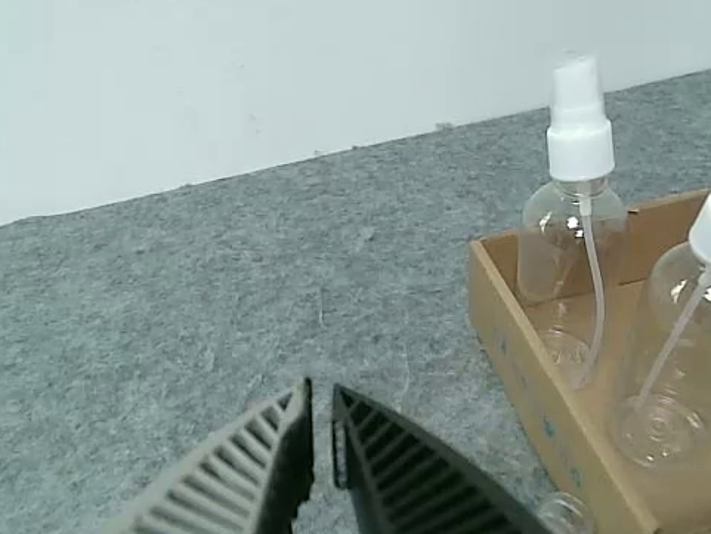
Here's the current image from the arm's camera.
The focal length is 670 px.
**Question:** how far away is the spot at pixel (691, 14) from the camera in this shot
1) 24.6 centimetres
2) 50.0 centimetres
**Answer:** 2) 50.0 centimetres

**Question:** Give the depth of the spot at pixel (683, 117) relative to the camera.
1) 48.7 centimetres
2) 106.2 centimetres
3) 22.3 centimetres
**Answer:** 1) 48.7 centimetres

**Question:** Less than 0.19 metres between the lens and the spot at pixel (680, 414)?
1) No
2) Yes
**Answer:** 1) No

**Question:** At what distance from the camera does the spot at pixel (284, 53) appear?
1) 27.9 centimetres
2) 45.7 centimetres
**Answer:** 2) 45.7 centimetres

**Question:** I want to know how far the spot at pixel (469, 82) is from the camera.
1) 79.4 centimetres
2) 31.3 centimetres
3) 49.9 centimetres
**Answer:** 3) 49.9 centimetres

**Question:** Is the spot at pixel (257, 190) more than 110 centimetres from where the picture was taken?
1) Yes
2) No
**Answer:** 2) No

